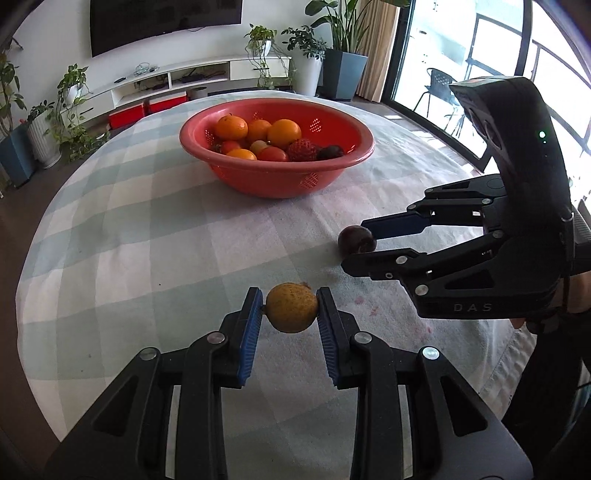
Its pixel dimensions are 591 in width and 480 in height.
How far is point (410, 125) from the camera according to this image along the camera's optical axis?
2.07 metres

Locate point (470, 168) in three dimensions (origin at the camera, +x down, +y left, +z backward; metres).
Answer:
(-0.700, -1.836, -1.680)

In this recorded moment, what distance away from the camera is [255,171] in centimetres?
15.8

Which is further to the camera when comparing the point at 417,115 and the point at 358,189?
the point at 417,115

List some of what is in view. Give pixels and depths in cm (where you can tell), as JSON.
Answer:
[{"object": "small yellow-orange fruit", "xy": [291, 308], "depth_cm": 10.4}, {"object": "red colander bowl", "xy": [258, 178], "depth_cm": 17.6}, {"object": "plum", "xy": [354, 237], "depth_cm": 17.5}, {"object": "window", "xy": [480, 55]}, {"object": "TV stand", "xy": [166, 79]}]

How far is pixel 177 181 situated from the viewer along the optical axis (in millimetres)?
230

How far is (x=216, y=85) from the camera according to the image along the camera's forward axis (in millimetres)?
1759

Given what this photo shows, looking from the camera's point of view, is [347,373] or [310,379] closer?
[347,373]

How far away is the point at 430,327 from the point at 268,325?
0.408 feet

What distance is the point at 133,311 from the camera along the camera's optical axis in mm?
129

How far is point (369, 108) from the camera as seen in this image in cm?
217.2

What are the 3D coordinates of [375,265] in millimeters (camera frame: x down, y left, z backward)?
(19, -59, -149)

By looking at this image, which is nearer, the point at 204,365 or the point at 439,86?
the point at 204,365

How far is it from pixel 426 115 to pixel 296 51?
1773 millimetres

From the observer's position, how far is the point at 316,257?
17.8 cm

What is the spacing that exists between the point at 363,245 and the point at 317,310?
8.3cm

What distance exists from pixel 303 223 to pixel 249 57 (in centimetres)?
201.8

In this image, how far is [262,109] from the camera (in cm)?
28.9
